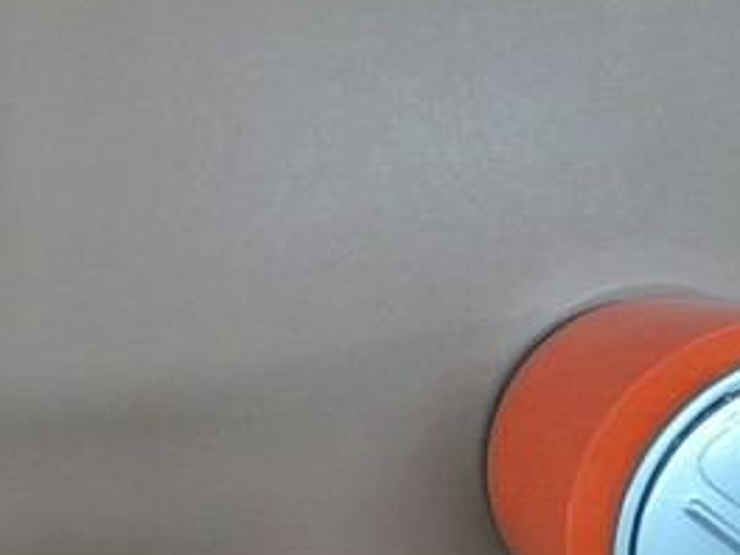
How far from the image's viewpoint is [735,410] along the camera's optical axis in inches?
16.98

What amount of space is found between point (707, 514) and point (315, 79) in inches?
12.38

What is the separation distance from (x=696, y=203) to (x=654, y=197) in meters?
0.02

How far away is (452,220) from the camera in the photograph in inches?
24.46

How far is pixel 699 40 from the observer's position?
63.1cm

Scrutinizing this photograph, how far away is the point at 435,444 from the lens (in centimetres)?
62.3

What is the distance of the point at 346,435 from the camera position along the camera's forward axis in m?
0.62

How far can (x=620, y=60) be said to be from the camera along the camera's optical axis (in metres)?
0.63

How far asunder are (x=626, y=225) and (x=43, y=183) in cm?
32.4

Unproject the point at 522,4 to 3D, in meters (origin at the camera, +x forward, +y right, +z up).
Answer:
(0.622, 0.080, 0.145)

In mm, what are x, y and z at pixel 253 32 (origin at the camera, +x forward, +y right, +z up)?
(609, -65, 132)

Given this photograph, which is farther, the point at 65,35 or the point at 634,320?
the point at 65,35

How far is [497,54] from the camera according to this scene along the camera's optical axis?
62.1cm

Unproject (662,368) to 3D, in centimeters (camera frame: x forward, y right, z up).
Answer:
(46.2, 11.8, -3.9)

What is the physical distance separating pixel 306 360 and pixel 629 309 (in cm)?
17.4

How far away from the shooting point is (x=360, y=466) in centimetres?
62.0

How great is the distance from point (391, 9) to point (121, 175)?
172 millimetres

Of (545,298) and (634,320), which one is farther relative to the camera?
(545,298)

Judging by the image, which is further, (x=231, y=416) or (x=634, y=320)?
(x=231, y=416)

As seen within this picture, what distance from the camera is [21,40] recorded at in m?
0.60

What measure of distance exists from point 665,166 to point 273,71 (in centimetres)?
22.1
